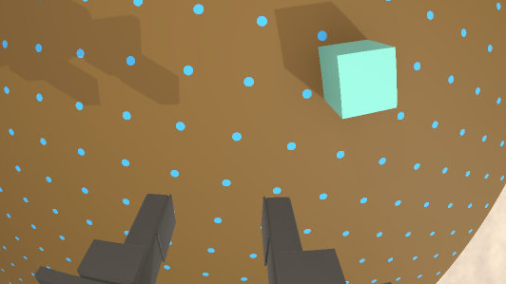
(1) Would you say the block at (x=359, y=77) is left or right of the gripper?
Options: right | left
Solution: right
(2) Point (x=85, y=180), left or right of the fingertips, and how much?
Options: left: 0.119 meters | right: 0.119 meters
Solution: left: 0.119 meters
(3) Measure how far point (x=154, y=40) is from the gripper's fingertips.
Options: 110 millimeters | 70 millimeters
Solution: 110 millimeters
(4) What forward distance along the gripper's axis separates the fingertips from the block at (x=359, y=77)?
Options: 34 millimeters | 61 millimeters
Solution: 34 millimeters
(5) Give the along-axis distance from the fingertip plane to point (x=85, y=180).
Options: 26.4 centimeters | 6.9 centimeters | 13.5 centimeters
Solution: 6.9 centimeters
